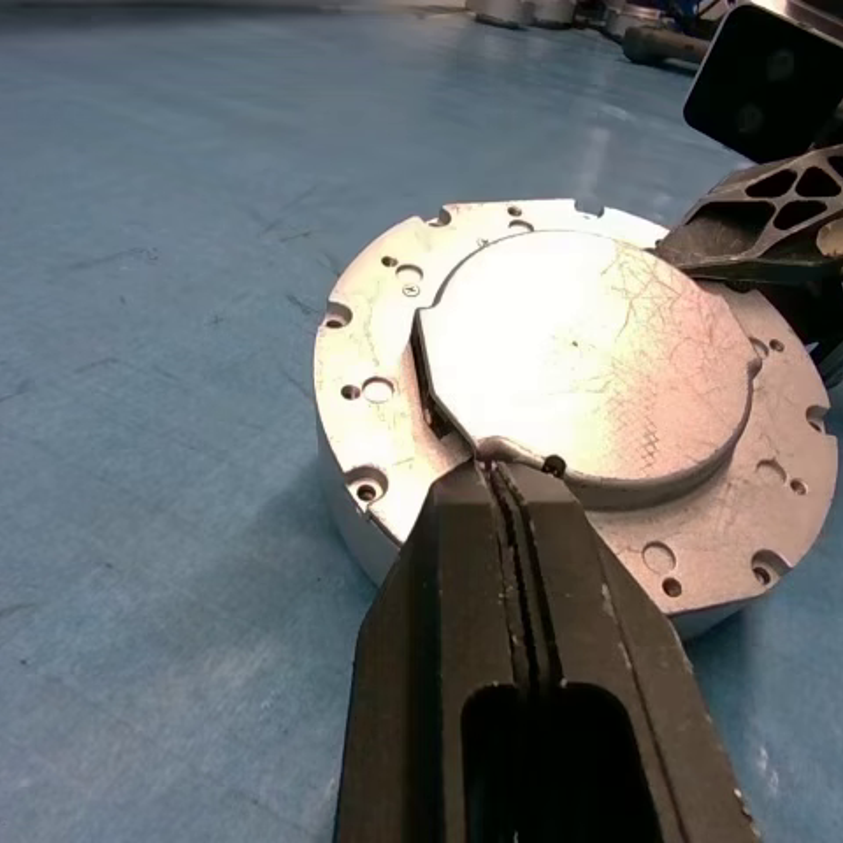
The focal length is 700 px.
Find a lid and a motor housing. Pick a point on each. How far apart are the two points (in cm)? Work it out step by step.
Lid: pixel (594, 360), depth ≈ 11.8 cm
Motor housing: pixel (392, 473), depth ≈ 10.9 cm
Gap in the image plane ≈ 3.8 cm
Depth gap = 11.8 − 10.9 = 0.9 cm
Distance = √(gap in the image plane² + depth gap²) = √(3.8² + 0.9²) = 3.9 cm
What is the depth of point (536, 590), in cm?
6.9
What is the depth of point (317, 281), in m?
0.227
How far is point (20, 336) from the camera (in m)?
0.177
